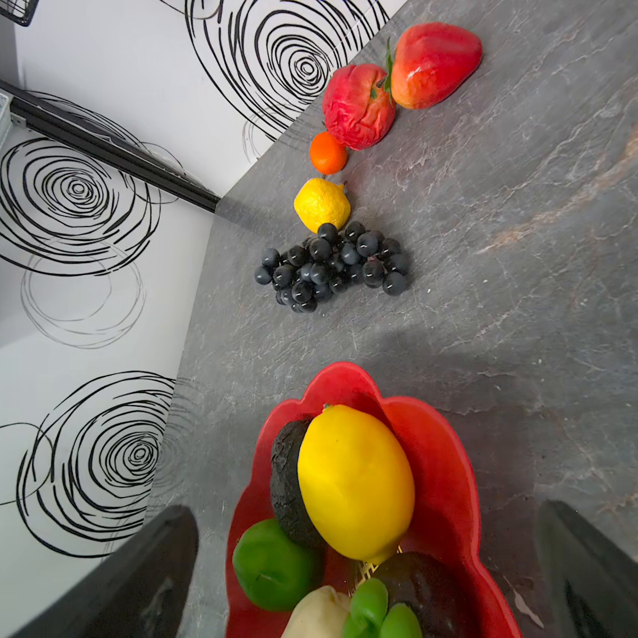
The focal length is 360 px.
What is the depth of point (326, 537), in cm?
21.3
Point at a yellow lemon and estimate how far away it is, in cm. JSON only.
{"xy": [356, 479], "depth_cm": 20.2}
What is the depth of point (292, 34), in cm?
51.5
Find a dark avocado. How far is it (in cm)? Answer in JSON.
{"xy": [420, 581], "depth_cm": 17.2}
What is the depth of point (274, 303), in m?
0.470
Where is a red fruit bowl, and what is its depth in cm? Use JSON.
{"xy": [448, 503], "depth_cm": 20.6}
